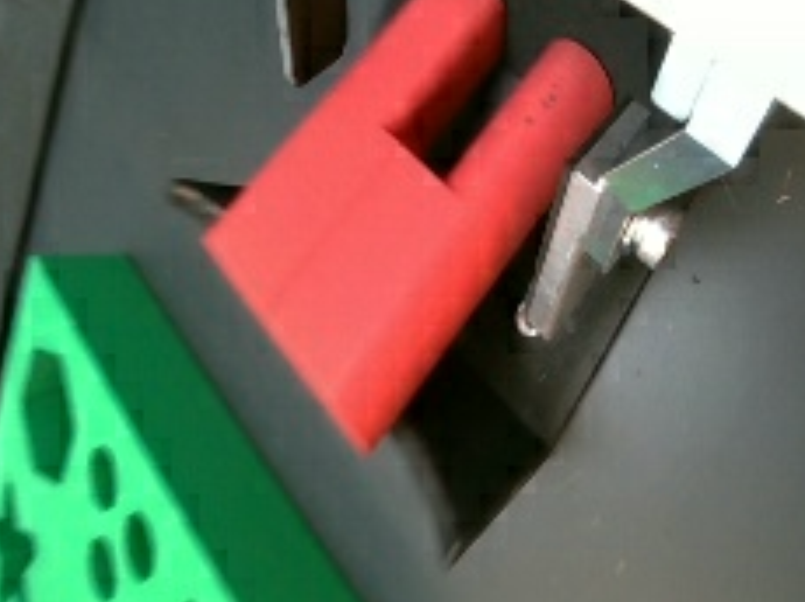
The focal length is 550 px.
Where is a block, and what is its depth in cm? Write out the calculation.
Location: (362, 264)
Edges: (284, 351), (503, 43)
Span in the image = sqrt((503 - 284)^2 + (351 - 43)^2) = 378 px
Real span: about 10.1 cm
Depth = focal length * real span / span in the image = 550 * 10.1 / 378 = 14.7 cm
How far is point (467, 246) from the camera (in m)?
0.138
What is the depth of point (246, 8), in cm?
25.8
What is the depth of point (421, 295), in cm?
13.4
